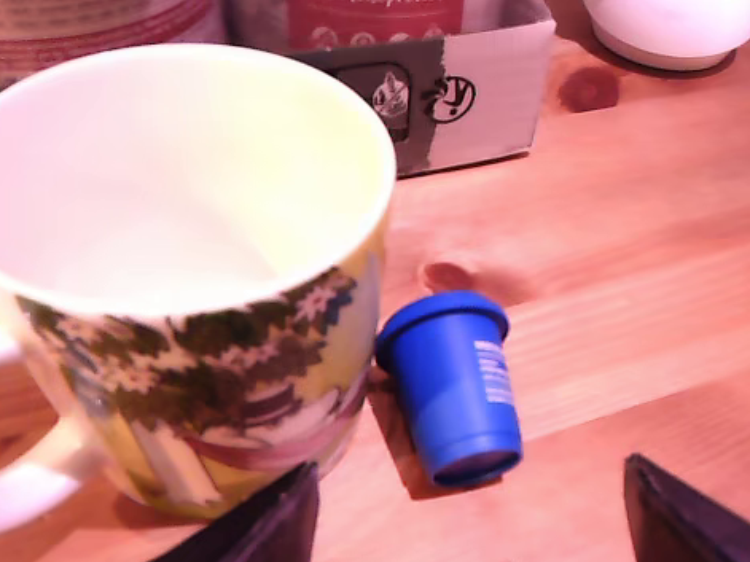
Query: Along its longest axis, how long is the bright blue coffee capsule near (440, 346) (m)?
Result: 0.048
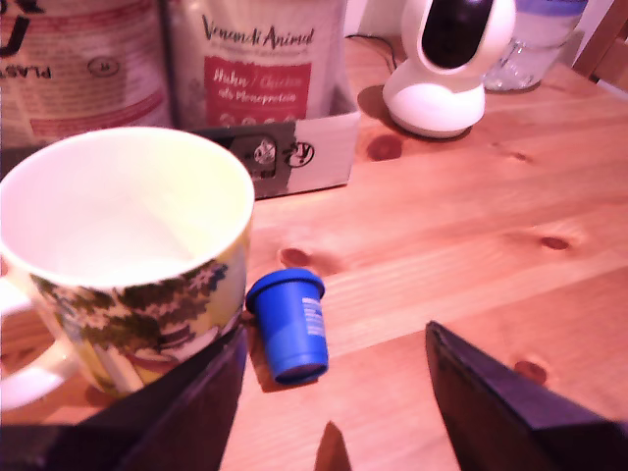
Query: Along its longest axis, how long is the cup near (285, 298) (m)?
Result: 0.048
